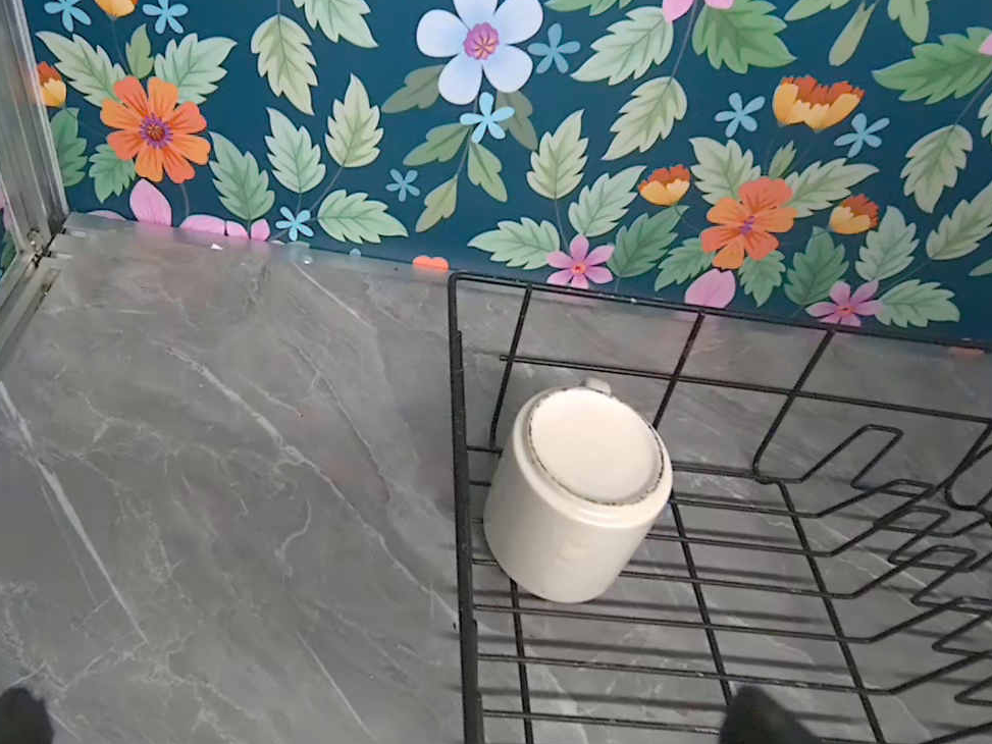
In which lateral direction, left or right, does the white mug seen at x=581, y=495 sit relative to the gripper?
Right
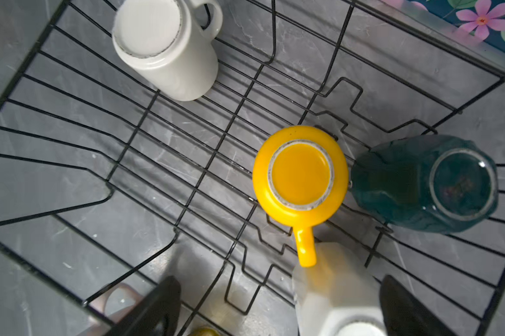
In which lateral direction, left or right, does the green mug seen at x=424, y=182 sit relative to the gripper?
Right
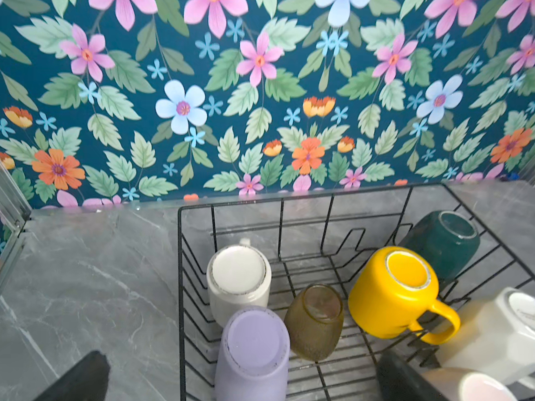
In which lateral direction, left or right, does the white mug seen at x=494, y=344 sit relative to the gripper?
Right
